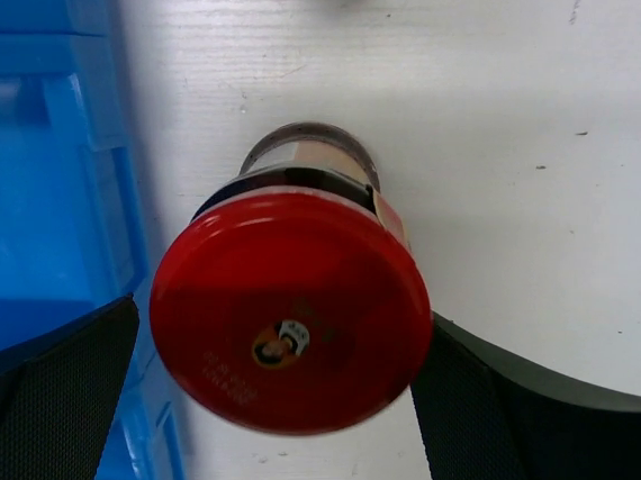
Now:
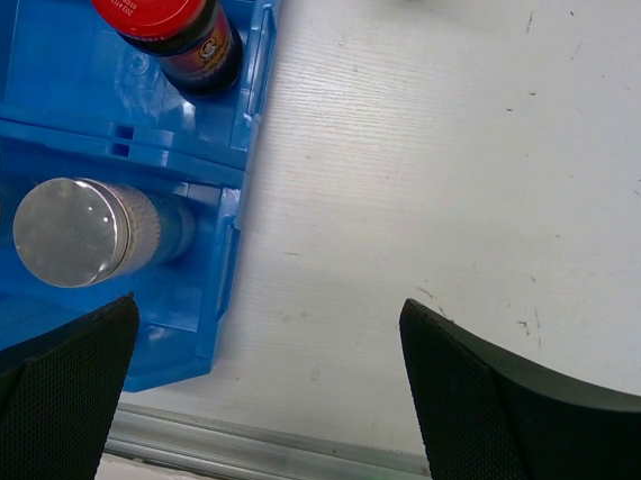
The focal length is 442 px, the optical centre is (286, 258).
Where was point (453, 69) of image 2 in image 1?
[439, 117]
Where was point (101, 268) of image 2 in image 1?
out of view
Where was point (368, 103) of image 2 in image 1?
hidden
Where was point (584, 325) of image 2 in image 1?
out of view
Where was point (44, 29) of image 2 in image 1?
out of view
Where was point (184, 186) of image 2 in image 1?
hidden
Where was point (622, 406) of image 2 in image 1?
on the gripper
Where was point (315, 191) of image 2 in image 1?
hidden
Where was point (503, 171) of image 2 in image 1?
[533, 260]
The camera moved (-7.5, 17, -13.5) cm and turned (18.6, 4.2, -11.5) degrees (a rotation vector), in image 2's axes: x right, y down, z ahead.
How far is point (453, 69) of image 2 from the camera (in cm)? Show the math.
Match in image 1: (439, 117)
Lens distortion: small
With the camera's turn undone = (439, 117) rotated by (-18.6, -4.2, 11.5) degrees = (408, 293)
Disparity in y = 293 - 69 = 224 px
Pixels from centre = 293 - 258 = 35 px
Depth = (focal length * move down - pixels from centre * move ahead) / disparity = (442 * 17 - 35 * (-13.5)) / 224 = (7514 - (-472.5)) / 224 = 7986.5 / 224 = 35.7 cm
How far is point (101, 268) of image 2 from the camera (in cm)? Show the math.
Match in image 1: out of view, so can't triangulate
Depth ~ 22.5 cm
